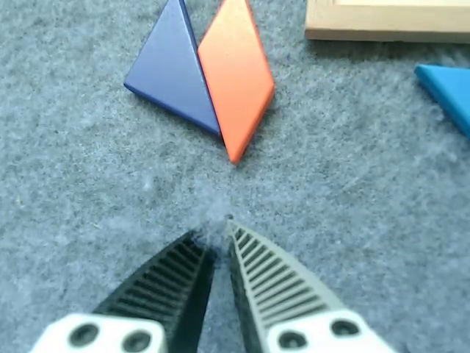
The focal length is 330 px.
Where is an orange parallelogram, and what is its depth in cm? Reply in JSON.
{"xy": [236, 66], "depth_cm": 13.2}
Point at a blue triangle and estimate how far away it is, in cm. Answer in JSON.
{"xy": [165, 75], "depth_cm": 13.7}
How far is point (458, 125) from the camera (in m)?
0.122
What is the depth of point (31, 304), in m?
0.149
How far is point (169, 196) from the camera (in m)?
0.143
